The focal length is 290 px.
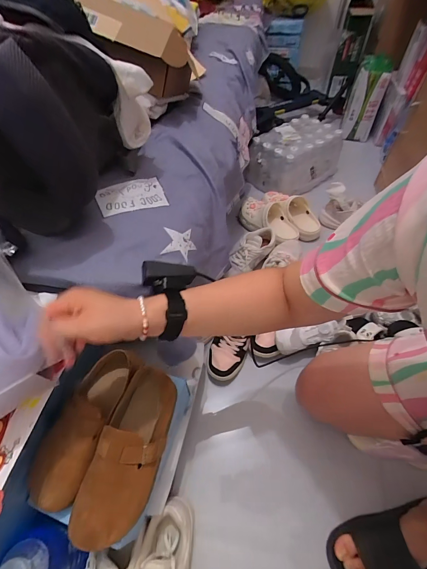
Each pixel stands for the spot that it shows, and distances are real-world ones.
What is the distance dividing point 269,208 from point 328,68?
1635 millimetres

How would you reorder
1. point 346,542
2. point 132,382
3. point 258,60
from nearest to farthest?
1. point 132,382
2. point 346,542
3. point 258,60

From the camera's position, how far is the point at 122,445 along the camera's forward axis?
0.431 meters

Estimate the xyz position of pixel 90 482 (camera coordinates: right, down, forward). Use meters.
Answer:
(-0.180, 0.290, 0.425)

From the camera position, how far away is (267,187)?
4.137 ft

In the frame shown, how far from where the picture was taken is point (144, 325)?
0.350 meters

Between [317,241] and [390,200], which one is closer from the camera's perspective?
[390,200]

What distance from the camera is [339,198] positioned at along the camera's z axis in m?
1.026

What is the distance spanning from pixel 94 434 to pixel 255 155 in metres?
1.138

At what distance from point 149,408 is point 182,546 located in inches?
10.83

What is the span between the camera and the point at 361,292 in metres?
0.308

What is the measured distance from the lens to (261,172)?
1.240m

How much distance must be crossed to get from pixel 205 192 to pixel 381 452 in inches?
28.06

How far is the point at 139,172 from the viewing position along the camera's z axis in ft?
2.036

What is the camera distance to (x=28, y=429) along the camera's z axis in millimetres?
381

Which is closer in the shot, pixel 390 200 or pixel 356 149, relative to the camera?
pixel 390 200

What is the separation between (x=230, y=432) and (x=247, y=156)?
100.9 centimetres

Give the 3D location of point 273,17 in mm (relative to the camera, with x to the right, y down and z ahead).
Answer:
(346, -1528, 1667)

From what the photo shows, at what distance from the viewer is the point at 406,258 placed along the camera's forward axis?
0.254 metres

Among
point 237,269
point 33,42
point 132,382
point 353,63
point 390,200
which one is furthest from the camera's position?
point 353,63

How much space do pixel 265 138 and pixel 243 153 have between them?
0.283 meters

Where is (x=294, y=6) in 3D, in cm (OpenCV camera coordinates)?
(44.1, -151.1, 158.1)

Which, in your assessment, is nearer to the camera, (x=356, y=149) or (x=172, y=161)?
(x=172, y=161)
